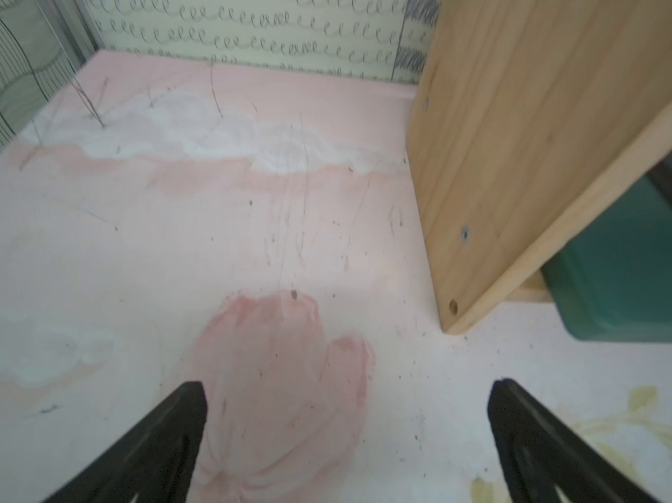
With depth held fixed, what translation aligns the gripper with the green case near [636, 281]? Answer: Move 127 mm right and 8 mm up to align with the green case.
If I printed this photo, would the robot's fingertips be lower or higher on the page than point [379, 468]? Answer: The robot's fingertips are higher in the photo.
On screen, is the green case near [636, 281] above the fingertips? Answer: Yes.
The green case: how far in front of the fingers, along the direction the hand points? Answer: 46 mm more.
